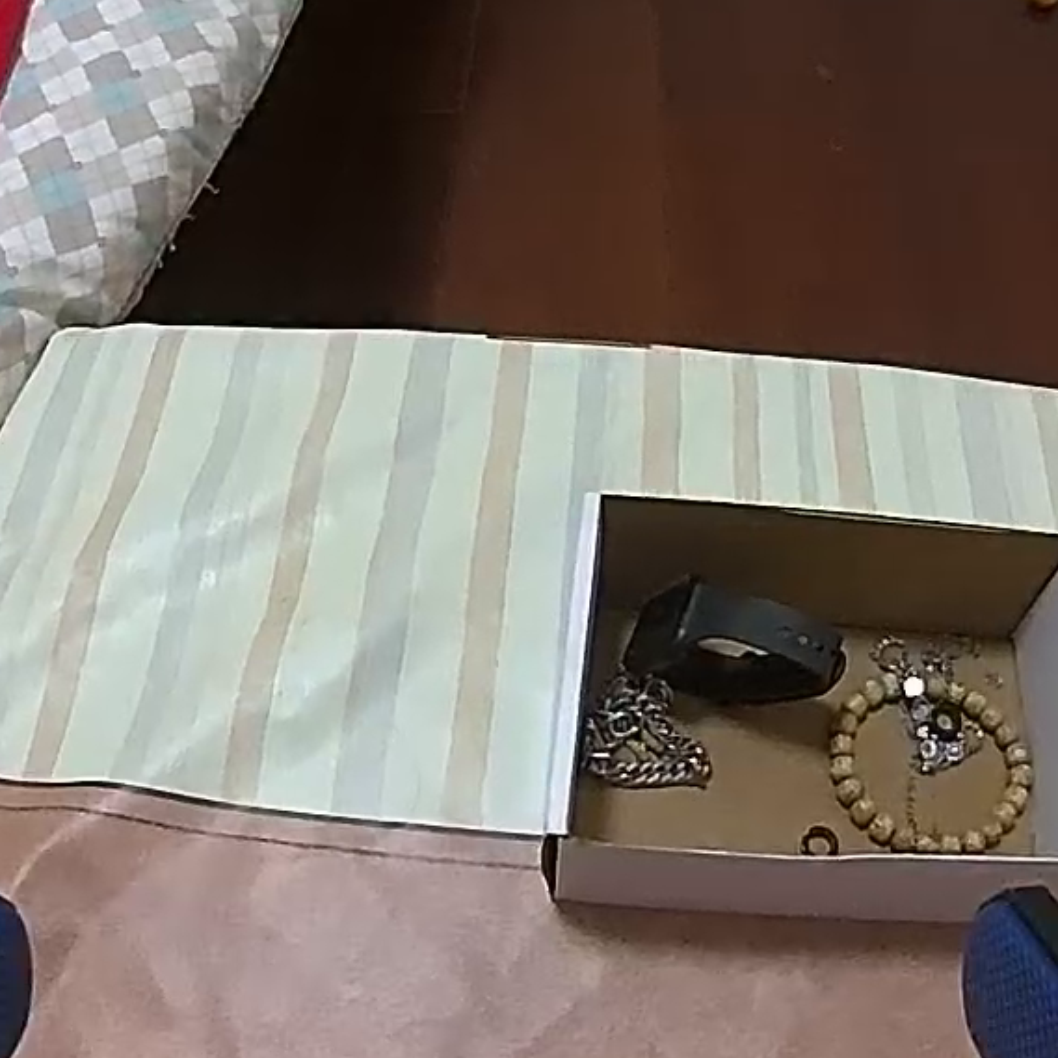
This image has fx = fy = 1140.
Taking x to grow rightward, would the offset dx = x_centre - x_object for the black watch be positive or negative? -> Negative
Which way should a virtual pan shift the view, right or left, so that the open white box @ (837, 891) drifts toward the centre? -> Right
